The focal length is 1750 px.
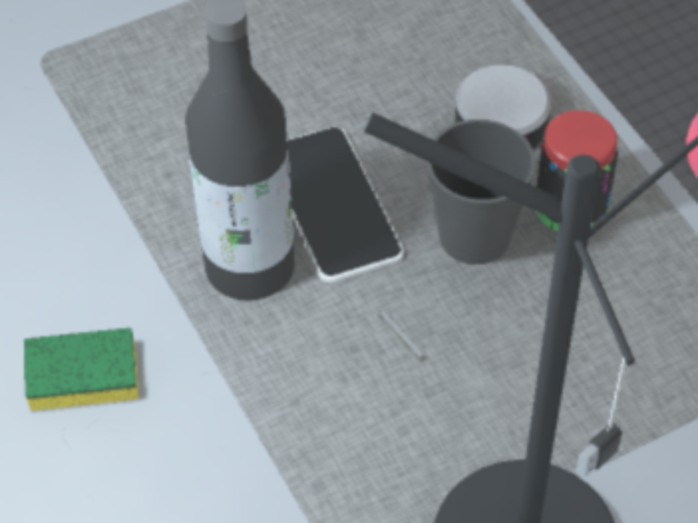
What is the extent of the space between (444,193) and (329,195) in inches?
5.79

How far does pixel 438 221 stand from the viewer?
147.4 centimetres

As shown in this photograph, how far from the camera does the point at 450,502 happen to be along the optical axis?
1.34 m

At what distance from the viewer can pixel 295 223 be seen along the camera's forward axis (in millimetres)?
1517

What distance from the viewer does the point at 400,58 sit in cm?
163.7

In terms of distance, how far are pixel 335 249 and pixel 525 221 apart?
169mm

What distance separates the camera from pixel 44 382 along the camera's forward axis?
140.1 centimetres

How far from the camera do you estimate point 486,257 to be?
58.48 inches

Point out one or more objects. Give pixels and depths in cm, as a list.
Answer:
- cup (478,219): 142.9 cm
- plug (599,450): 102.0 cm
- bottle (239,164): 133.3 cm

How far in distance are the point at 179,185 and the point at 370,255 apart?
7.28 inches

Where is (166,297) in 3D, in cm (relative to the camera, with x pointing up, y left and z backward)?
(-3.0, 15.2, -147.9)

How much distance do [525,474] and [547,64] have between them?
523 mm

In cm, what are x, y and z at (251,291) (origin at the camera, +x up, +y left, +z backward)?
(-2.5, 8.0, -146.4)

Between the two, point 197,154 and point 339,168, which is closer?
point 197,154

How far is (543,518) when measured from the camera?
1333 mm

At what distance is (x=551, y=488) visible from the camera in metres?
1.35
